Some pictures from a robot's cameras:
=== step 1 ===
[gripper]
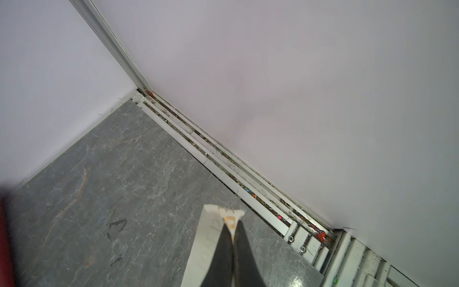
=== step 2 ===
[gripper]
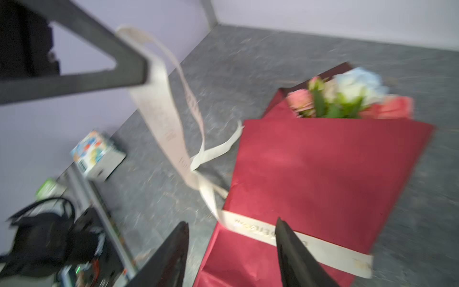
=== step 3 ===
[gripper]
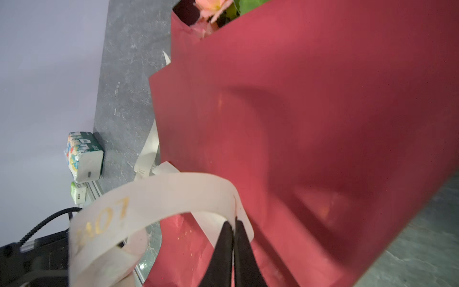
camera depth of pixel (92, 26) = 464 mm
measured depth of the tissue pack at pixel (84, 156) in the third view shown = 428 mm
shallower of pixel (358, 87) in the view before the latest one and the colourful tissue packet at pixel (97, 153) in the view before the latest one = Pixel (358, 87) in the view before the latest one
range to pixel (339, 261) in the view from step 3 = 97 mm
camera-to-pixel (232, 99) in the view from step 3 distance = 126 mm
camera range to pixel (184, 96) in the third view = 167 mm
